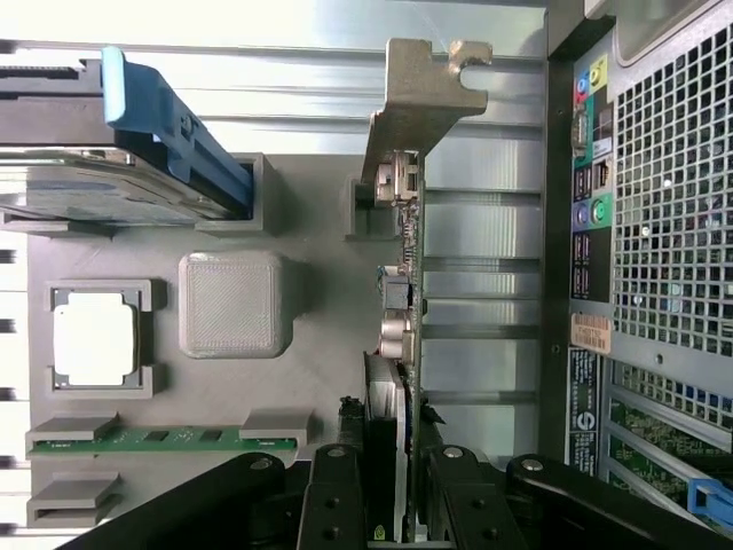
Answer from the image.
Operator: Estimate the real-world distance between the point at <81, 340> and the point at <371, 235>.
[A] 43.1 cm
[B] 26.6 cm
[C] 69.8 cm
[D] 16.4 cm
Robot: [D] 16.4 cm
Operator: The point at <513, 62> or the point at <685, 242>: which one is farther away from the camera?
[A] the point at <513, 62>
[B] the point at <685, 242>
Robot: [A] the point at <513, 62>
Operator: please estimate depth for the point at <81, 340>
[A] 23.8 cm
[B] 52.2 cm
Robot: [A] 23.8 cm
Operator: Please tell me the depth of the point at <371, 235> as seen from the camera.
[A] 24.1 cm
[B] 12.6 cm
Robot: [A] 24.1 cm
Operator: Between the point at <557, 320> and the point at <513, 62>, how far is it?
[A] 15.4 cm
[B] 9.0 cm
Robot: [A] 15.4 cm
Operator: how far away is the point at <557, 320> from the camera in this shot
[A] 12.7 cm
[B] 25.2 cm
[C] 6.4 cm
[D] 50.1 cm
Robot: [B] 25.2 cm
